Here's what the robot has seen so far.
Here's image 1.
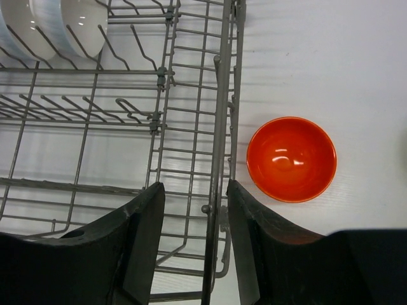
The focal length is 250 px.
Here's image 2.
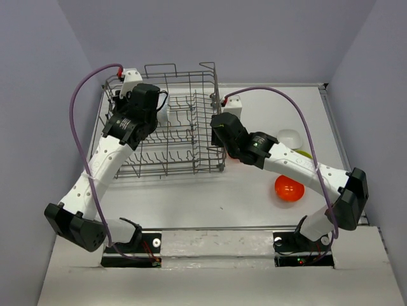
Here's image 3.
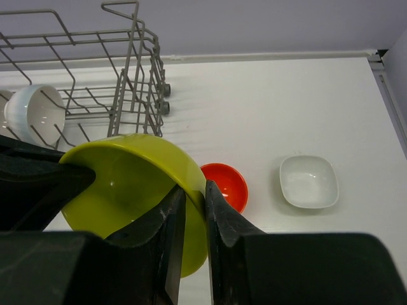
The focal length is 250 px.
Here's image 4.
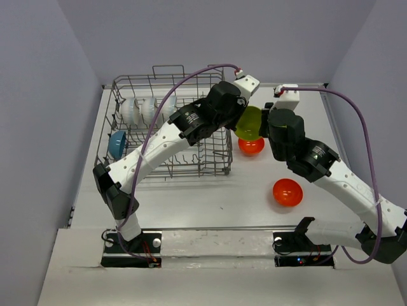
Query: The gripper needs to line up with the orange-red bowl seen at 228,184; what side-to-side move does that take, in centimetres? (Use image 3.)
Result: The lateral offset of the orange-red bowl seen at 228,184 from the gripper fingertips is 5.0 centimeters to the right.
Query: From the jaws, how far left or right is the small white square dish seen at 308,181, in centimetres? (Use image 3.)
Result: The horizontal offset in the image from the tool tip to the small white square dish seen at 308,181 is 20.8 centimeters to the right.
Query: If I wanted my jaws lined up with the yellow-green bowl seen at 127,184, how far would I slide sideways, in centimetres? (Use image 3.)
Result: The TCP must translate sideways to align with the yellow-green bowl seen at 127,184, by 6.0 centimeters to the left.
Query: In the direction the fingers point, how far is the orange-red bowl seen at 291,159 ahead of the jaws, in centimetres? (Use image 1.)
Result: The forward distance from the fingertips along the approach axis to the orange-red bowl seen at 291,159 is 13.7 centimeters.
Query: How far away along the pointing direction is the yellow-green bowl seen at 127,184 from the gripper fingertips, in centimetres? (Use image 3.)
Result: The remaining forward travel before the fingers are even with the yellow-green bowl seen at 127,184 is 3.5 centimeters.
